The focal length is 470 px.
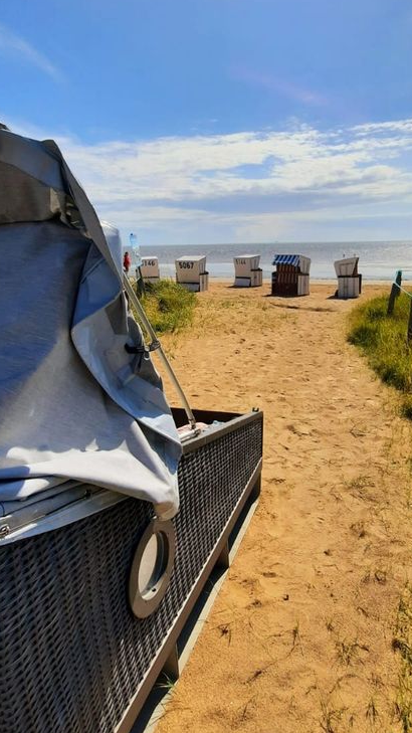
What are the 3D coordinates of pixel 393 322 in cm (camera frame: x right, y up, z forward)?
(331, 81, 821)

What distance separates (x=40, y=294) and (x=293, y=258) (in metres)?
16.3

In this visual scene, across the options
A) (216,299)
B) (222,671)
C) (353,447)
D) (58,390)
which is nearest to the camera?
(58,390)

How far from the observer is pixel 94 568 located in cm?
142

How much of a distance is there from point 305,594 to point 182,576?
2.89ft

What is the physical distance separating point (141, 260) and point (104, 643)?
63.0 ft

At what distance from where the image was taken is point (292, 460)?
4.21 metres

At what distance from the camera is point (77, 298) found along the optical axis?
4.72 ft

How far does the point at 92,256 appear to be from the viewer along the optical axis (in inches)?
58.4

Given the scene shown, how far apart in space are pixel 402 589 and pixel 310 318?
9.44 metres

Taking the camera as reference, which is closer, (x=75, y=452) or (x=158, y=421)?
(x=75, y=452)

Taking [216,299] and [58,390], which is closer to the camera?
[58,390]

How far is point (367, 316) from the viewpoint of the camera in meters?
9.56

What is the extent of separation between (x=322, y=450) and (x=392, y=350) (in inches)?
118

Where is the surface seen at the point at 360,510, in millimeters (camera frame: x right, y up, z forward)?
(1084, -989, 3421)

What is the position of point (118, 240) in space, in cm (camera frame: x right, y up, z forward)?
(-31, 45, 161)

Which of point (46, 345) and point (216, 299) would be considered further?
point (216, 299)

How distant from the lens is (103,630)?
4.90 ft

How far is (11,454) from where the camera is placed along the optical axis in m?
1.19

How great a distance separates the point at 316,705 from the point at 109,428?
152cm

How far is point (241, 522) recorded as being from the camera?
11.0 ft

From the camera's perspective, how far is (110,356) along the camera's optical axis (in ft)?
5.14

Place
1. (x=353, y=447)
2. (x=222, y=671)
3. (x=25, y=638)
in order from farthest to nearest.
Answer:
(x=353, y=447)
(x=222, y=671)
(x=25, y=638)
